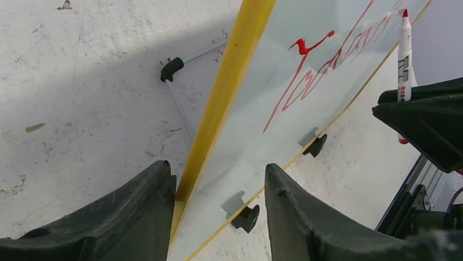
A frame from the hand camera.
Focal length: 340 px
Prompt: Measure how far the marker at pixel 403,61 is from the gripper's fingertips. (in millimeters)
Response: Close to 208 millimeters.

